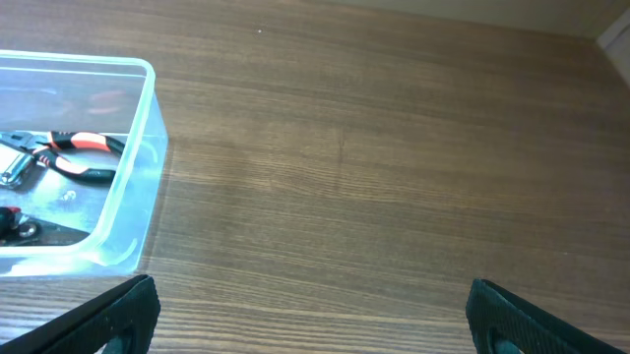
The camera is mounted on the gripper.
Is the gripper going to be short of the container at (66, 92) even after moving 10cm in the direction it points? (Y/N) Answer: Y.
how far left right up down to get on the container Answer: 24.5cm left and 1.6cm up.
